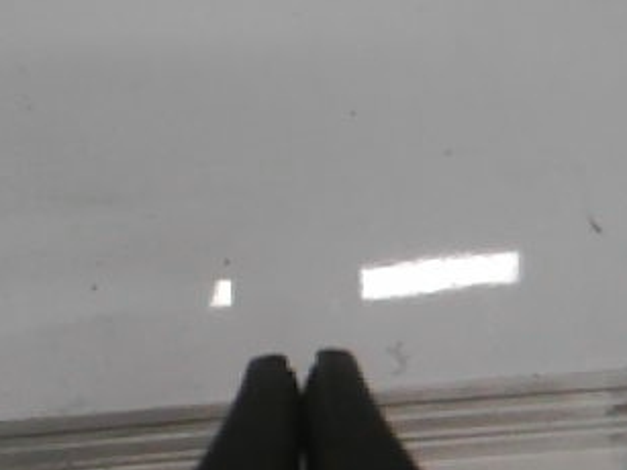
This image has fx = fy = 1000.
what depth is the point at 605,135 at
roughly 166 mm
Depth estimate for the point at 146,9, please.
roughly 164 mm
Checking: how far is the point at 160,374 from my camera right now?
roughly 166 mm
